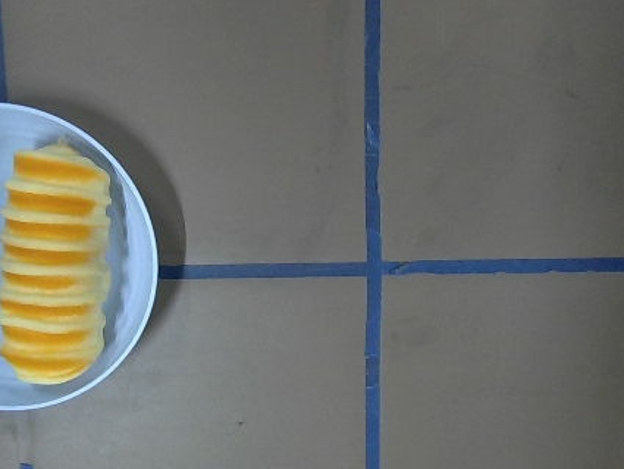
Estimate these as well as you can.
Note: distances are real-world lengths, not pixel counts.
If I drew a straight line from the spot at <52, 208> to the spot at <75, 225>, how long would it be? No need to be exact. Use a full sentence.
Taking depth into account, the spot at <52, 208> and the spot at <75, 225> are 17 mm apart.
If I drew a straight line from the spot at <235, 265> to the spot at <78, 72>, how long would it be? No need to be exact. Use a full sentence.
Taking depth into account, the spot at <235, 265> and the spot at <78, 72> are 162 mm apart.
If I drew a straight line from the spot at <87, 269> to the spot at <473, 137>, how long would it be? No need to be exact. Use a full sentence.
Taking depth into account, the spot at <87, 269> and the spot at <473, 137> are 265 mm apart.
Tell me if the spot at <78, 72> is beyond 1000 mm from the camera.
no
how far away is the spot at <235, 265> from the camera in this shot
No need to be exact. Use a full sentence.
The spot at <235, 265> sits 467 mm from the camera.
